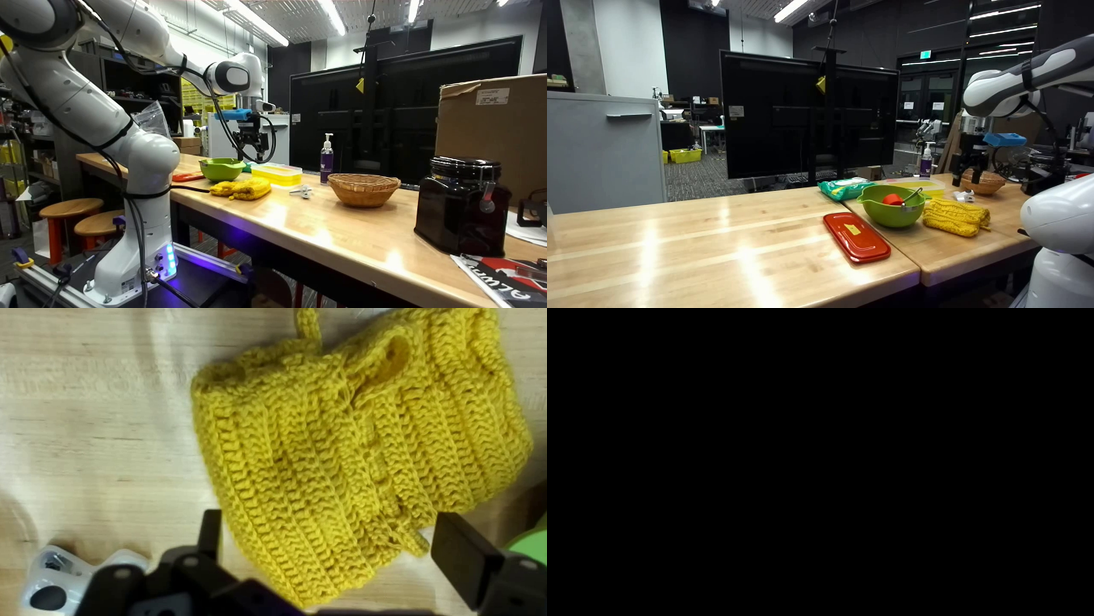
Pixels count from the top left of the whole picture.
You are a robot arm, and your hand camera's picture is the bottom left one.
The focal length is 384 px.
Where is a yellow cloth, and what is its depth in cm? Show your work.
Location: (332, 454)
Endpoints: (215, 495), (507, 364)
Span in the image = √((507 - 215)² + (495 - 364)²) = 320 px
Physical span ≈ 19.3 cm
Depth = focal length · physical span / span in the image = 384 · 19.3 / 320 = 23.2 cm
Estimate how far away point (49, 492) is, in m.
0.275
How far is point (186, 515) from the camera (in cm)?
28.2
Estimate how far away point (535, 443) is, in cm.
27.0
